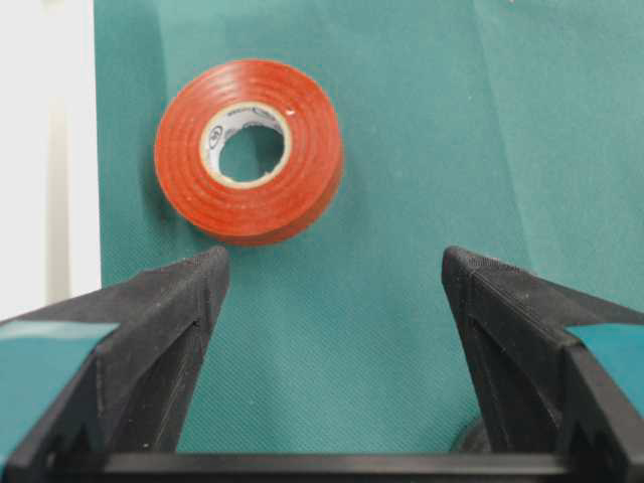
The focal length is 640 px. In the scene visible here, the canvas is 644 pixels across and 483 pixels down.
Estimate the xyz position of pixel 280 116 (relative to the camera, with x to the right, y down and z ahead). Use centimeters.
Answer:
(-1.2, -4.8, 25.2)

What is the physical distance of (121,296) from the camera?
0.125m

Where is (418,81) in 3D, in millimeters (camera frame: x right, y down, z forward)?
(45, -66, 270)

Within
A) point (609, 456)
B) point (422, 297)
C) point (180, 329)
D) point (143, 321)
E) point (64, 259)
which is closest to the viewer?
point (609, 456)

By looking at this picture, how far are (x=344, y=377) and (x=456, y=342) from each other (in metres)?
0.044

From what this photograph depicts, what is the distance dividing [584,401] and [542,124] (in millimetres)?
194

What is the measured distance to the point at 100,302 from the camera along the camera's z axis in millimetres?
121

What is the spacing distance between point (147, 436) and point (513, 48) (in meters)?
0.219

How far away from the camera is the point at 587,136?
0.255 metres

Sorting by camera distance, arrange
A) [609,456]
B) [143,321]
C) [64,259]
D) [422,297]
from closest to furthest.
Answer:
[609,456], [143,321], [422,297], [64,259]

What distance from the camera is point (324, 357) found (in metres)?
0.245

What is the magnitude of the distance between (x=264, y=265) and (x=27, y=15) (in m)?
0.164

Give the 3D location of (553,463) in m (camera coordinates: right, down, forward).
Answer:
(0.031, 0.029, 0.082)

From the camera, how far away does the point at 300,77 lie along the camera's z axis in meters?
0.254

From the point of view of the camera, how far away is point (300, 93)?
0.253m

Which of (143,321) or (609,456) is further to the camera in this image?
(143,321)

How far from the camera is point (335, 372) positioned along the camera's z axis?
0.243 m

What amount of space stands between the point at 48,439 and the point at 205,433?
0.167 m

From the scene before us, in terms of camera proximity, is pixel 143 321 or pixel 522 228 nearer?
pixel 143 321

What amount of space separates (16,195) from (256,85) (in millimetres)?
116

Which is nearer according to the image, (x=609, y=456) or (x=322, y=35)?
(x=609, y=456)

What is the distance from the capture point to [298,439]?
23.8 cm

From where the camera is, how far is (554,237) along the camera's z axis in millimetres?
246
